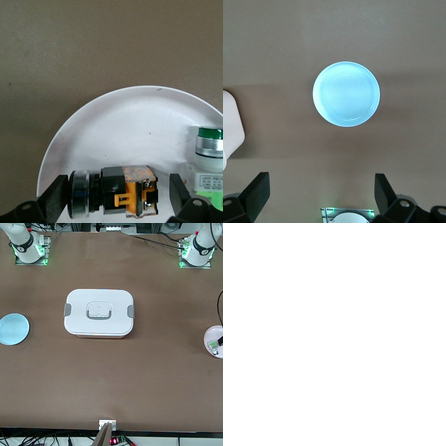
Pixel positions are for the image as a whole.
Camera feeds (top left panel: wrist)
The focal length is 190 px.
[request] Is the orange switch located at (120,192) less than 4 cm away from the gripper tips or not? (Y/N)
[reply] Y
